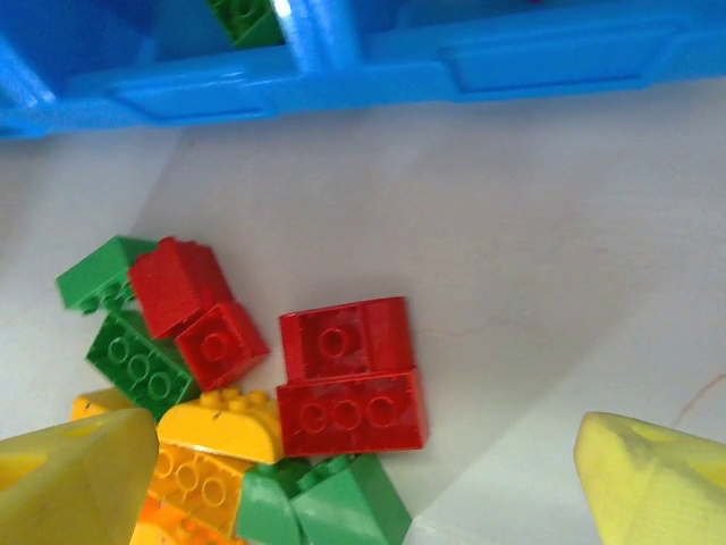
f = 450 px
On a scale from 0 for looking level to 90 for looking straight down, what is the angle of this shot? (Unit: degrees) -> 72°
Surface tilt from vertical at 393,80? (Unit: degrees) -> 0°
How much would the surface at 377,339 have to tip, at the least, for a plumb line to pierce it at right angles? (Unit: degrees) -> 13°
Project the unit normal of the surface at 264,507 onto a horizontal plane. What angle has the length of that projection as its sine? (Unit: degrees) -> 0°
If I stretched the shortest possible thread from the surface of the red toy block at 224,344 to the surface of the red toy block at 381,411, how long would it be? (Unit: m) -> 0.018 metres
